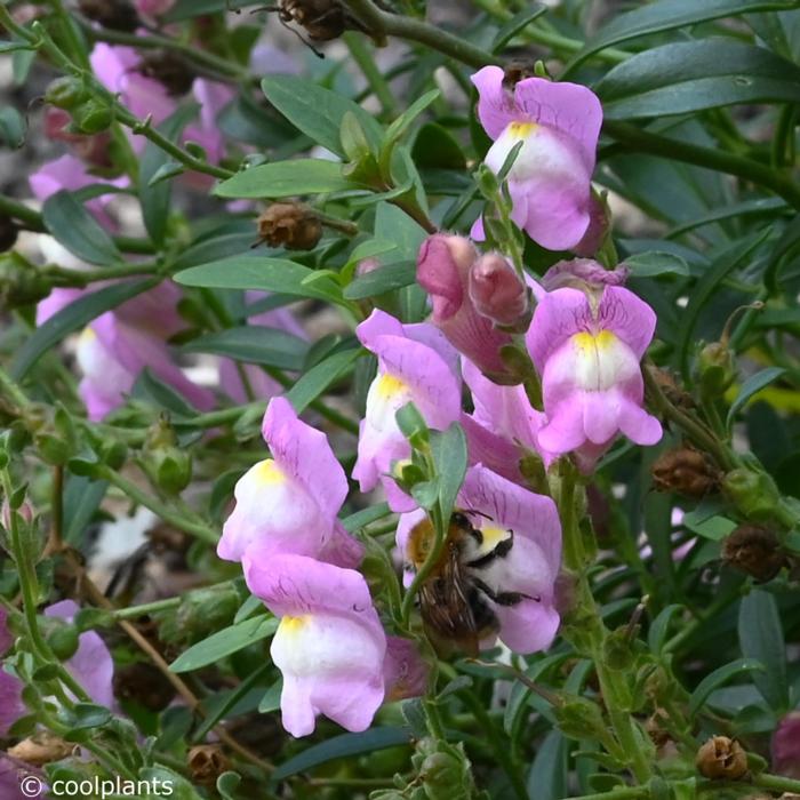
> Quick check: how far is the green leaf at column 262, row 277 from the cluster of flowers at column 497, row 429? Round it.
about 4 cm
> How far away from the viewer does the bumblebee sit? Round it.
about 26 cm
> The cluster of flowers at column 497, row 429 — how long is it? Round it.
about 7 cm
